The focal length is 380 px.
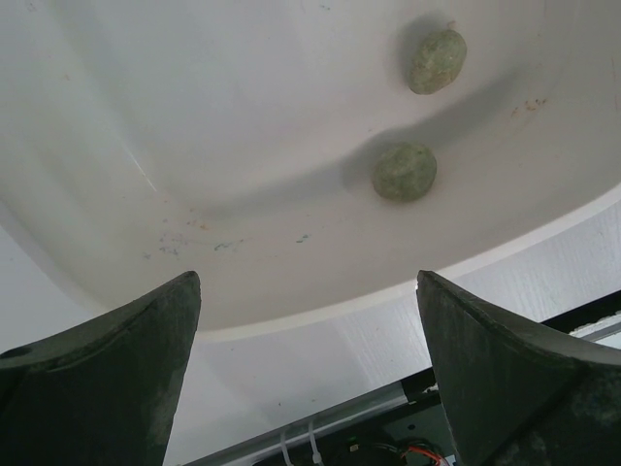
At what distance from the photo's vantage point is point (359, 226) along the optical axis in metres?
0.213

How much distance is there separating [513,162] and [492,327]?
13.8cm

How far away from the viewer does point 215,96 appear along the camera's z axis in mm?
202

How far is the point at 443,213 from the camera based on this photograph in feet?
0.641

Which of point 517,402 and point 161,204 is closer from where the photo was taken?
point 517,402

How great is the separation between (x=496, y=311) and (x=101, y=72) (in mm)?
211

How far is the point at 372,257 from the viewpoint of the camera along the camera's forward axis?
0.189 m

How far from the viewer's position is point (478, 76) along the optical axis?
204mm

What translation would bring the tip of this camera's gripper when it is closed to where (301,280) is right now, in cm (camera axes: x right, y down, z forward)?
(-0.4, 0.5, 4.2)

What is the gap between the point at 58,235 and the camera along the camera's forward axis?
0.157 meters

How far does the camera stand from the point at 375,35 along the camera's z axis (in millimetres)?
193

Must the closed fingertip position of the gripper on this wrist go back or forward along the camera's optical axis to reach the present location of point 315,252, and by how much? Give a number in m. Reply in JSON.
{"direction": "forward", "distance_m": 0.058}

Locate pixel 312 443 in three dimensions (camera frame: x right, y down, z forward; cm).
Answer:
(0.0, 18.3, 32.8)

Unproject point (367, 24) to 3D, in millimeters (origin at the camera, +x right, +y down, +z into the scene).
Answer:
(27, -106, 191)

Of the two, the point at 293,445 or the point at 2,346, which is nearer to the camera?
the point at 2,346

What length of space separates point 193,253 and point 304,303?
80mm

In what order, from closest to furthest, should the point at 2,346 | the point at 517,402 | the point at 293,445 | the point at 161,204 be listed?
the point at 517,402
the point at 161,204
the point at 2,346
the point at 293,445

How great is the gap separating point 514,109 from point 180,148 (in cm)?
18.7

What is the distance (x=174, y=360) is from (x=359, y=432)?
0.822 ft

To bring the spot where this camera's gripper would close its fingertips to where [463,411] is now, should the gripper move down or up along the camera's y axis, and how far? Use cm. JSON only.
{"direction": "down", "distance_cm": 3.1}

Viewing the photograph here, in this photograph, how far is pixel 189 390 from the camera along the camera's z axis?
294mm

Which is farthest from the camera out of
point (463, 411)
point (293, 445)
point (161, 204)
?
point (293, 445)

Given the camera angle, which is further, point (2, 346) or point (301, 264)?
point (2, 346)

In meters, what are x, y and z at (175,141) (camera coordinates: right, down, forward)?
(-0.077, -0.052, 0.210)

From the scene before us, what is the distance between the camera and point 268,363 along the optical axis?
0.287 meters

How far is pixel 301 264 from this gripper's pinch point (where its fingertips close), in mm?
53

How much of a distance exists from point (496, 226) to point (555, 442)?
11.8 centimetres
